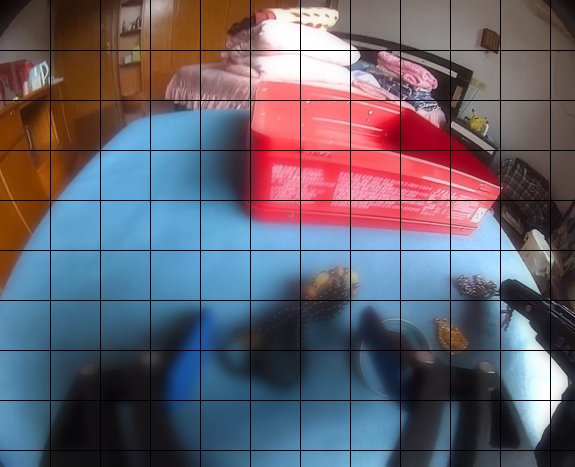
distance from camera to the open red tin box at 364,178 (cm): 15.1
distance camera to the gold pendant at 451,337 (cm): 11.4
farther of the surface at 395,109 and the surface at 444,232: surface at 395,109
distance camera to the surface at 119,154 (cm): 23.8
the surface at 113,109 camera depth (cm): 226.8
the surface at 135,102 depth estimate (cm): 230.2
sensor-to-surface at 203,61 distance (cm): 243.9
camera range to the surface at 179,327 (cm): 11.0
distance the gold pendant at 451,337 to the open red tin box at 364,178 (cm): 12.2
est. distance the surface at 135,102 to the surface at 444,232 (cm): 349.2
